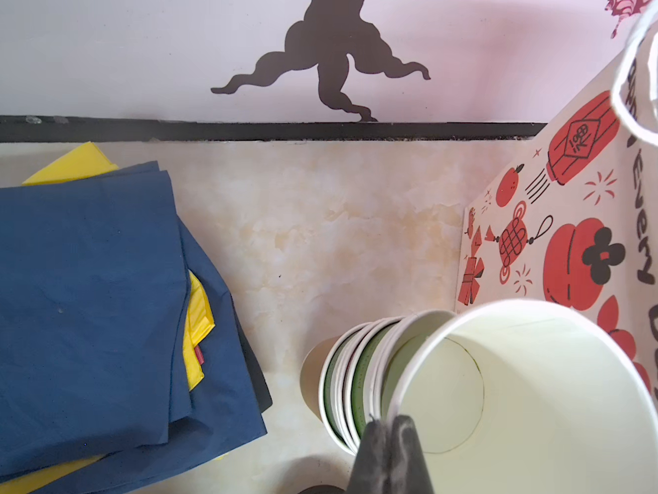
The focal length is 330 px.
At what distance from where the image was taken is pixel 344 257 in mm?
374

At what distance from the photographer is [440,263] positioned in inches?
14.76

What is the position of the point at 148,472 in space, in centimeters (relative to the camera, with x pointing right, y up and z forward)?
(-11.6, -14.1, 24.5)

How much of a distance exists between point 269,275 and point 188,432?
5.83 inches

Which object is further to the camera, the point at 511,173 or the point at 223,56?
the point at 223,56

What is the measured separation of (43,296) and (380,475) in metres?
0.333

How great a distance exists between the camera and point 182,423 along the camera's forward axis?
0.267 meters

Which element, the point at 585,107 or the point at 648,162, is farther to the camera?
the point at 585,107

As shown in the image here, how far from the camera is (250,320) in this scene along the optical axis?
13.76 inches

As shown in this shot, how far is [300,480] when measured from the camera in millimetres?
309

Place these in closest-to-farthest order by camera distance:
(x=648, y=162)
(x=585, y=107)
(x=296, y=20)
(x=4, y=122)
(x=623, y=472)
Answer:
(x=623, y=472)
(x=648, y=162)
(x=585, y=107)
(x=296, y=20)
(x=4, y=122)

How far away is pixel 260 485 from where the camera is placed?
0.308m

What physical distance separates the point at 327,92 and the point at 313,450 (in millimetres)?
366

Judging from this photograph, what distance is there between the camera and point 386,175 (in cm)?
40.8

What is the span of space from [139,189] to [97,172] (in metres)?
0.043

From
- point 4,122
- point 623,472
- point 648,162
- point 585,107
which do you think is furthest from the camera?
point 4,122

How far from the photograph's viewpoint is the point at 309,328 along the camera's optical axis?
348 mm

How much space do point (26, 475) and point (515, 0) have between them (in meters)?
0.568

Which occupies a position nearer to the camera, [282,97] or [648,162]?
[648,162]

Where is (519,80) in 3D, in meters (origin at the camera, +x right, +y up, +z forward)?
(0.256, 0.209, 0.412)

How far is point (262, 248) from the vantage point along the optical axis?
0.373 m

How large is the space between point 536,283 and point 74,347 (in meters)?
0.353

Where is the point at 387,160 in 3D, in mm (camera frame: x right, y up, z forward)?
(77, 101, 414)
